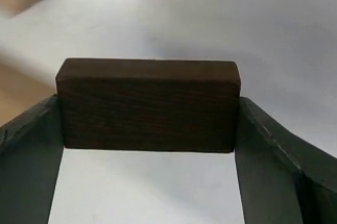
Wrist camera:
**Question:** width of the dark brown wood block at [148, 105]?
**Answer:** about 3.1 centimeters

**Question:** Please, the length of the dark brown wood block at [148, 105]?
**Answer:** about 6.0 centimeters

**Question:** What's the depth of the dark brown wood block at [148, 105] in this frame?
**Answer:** about 13.2 centimeters

